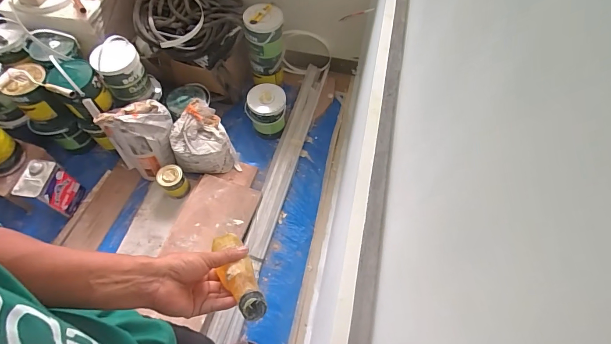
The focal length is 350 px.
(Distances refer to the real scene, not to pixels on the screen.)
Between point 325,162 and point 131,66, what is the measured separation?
2.999 ft

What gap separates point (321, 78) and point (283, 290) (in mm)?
1085

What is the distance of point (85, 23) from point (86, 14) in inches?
1.91

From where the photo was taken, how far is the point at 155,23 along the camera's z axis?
1.535 m

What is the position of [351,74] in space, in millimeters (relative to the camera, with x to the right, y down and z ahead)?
(244, -520, 1858)

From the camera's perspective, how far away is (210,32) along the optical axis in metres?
1.521

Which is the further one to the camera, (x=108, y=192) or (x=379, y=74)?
(x=108, y=192)

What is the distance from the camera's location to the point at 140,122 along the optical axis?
1.385 meters

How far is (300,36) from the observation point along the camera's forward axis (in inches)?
68.17

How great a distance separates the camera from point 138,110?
4.625 ft

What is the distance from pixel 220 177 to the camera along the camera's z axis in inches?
62.46

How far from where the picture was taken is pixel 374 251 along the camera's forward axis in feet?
1.425

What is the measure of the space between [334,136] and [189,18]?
838 mm

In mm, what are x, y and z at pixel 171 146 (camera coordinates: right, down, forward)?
(-577, -110, 1496)

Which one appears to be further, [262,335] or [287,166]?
[287,166]

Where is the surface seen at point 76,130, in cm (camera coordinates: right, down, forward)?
(-101.7, -18.2, 154.6)

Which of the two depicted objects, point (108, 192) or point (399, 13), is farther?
point (108, 192)

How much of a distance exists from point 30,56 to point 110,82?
0.332m

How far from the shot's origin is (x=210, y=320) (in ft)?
4.236

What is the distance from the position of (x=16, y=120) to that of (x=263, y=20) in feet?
3.796

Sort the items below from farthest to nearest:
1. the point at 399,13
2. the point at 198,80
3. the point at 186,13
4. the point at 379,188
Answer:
1. the point at 198,80
2. the point at 186,13
3. the point at 399,13
4. the point at 379,188

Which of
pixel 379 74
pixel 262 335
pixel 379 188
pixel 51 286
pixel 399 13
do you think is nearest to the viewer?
pixel 51 286

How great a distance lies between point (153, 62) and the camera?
5.481ft
